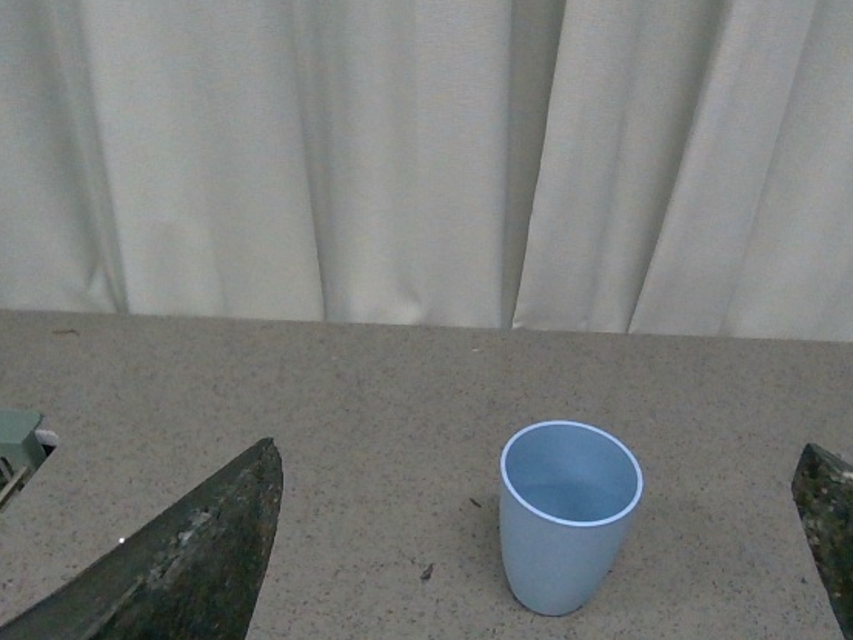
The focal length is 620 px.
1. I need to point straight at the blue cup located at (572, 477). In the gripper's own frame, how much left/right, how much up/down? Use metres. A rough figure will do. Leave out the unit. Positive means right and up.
+0.05, -0.20
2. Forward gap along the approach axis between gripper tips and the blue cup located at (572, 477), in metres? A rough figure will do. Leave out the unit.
0.22
